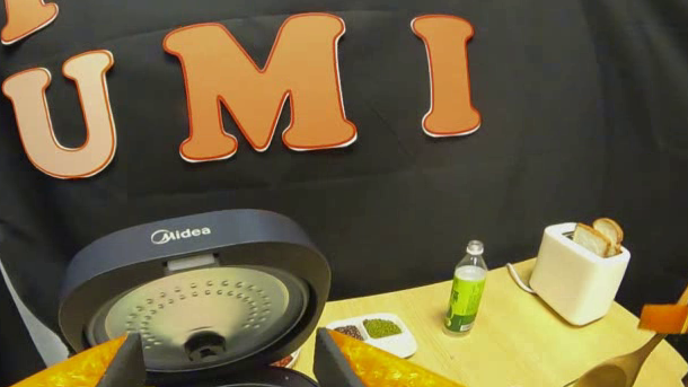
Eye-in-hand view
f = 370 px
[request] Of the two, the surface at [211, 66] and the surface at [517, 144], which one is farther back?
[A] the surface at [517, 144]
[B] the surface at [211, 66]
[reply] [A] the surface at [517, 144]
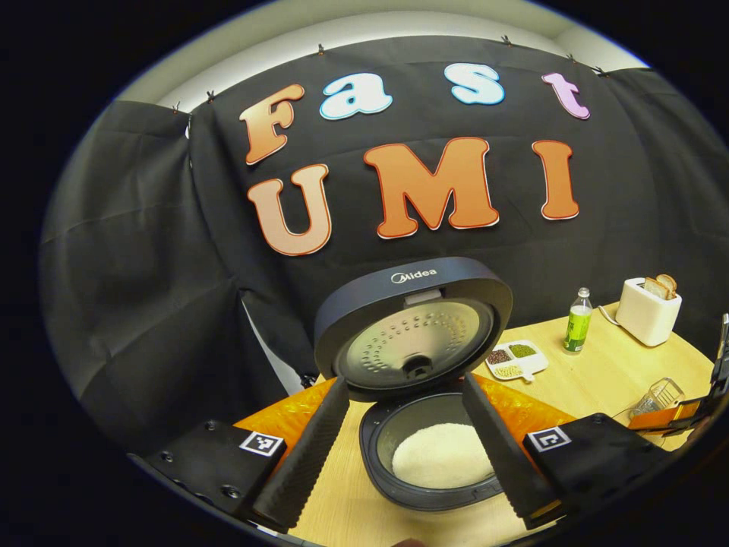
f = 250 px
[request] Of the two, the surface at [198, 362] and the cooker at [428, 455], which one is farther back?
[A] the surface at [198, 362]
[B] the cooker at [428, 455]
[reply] [A] the surface at [198, 362]
